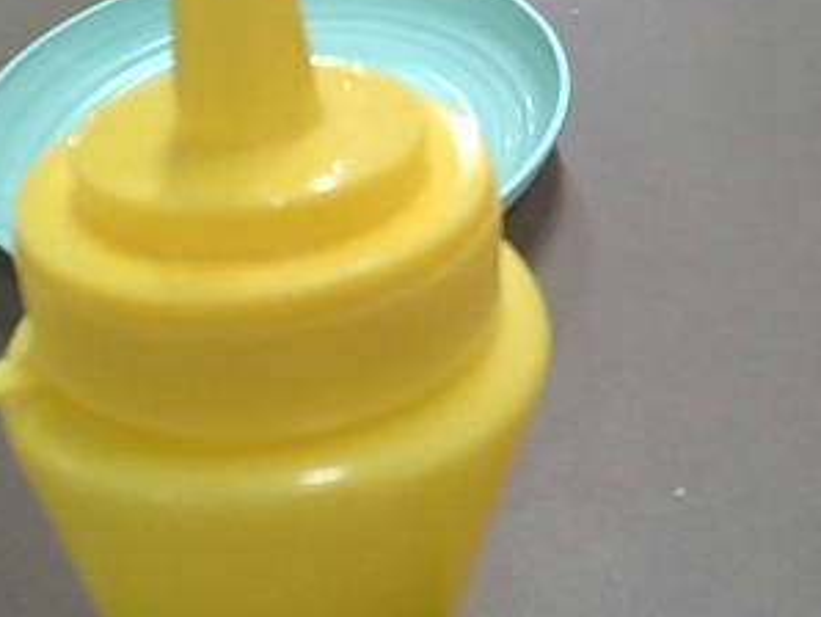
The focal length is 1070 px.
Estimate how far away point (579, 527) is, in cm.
24.7
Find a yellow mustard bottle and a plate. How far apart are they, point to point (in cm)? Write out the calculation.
Yellow mustard bottle: pixel (279, 348), depth ~ 6.4 cm
Plate: pixel (439, 26), depth ~ 39.7 cm
Gap in the image plane ~ 9.7 cm
Depth gap = 39.7 - 6.4 = 33.3 cm
Straight-line distance = sqrt(gap in the image plane**2 + depth gap**2) = sqrt(9.7**2 + 33.3**2) = 34.7 cm
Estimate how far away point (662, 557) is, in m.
0.239
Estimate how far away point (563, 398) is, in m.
0.277
